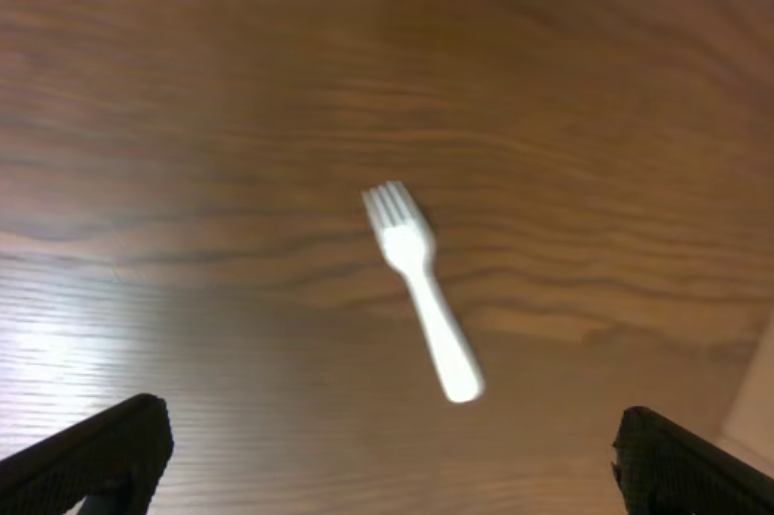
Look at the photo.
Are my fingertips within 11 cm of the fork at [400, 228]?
no
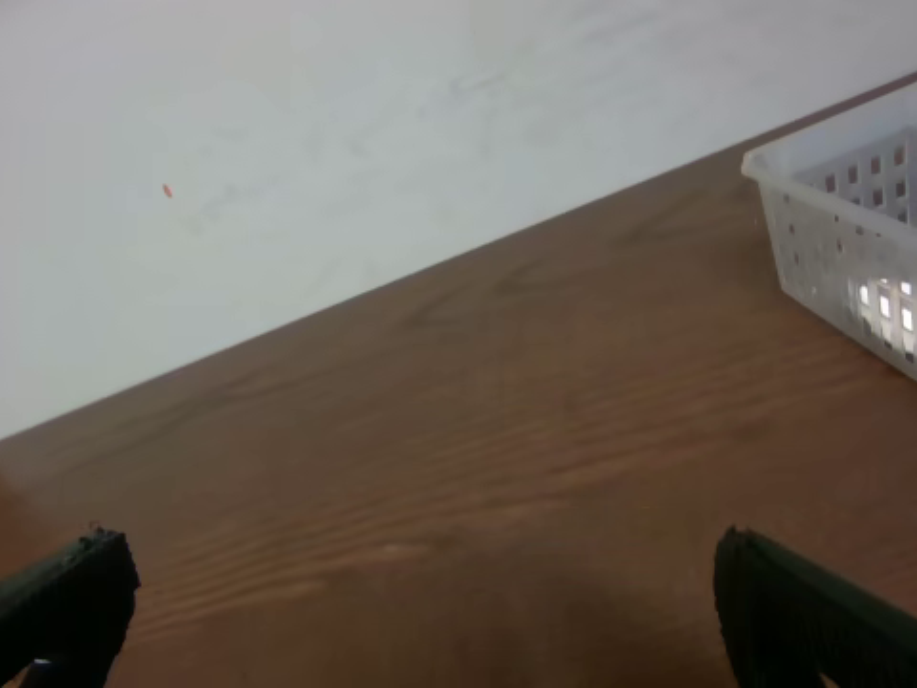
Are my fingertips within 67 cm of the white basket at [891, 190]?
yes
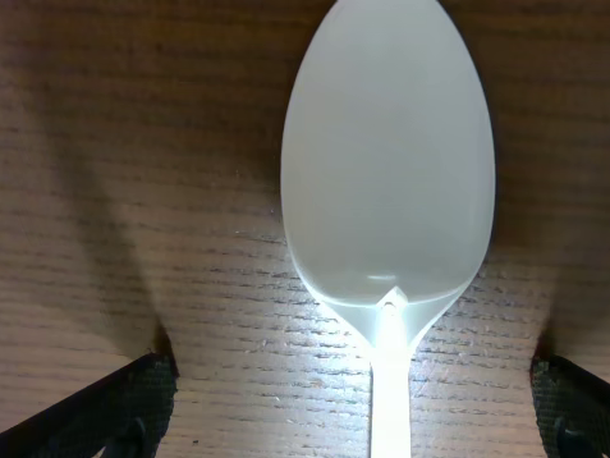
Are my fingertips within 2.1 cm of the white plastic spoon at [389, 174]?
no
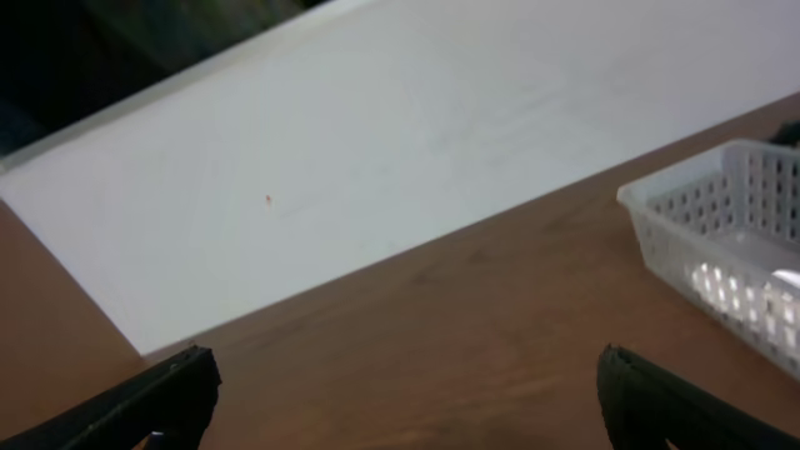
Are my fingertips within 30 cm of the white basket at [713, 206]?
no
